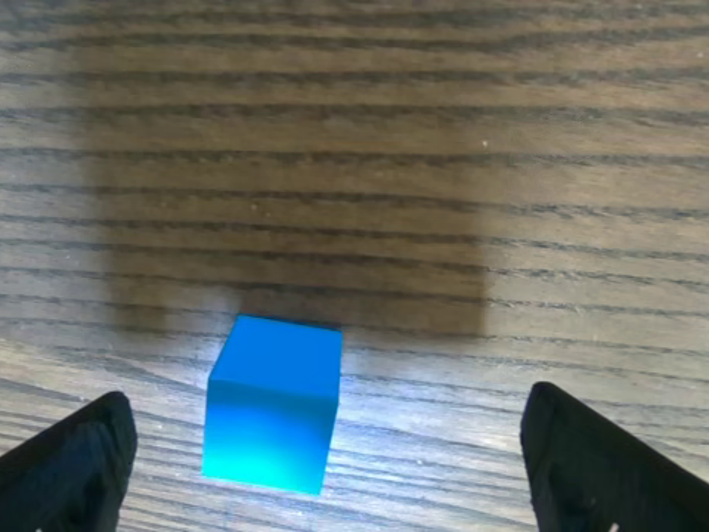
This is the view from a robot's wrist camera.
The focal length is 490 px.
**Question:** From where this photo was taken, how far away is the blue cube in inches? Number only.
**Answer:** 3.8

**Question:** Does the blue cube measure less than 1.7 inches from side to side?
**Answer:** Yes.

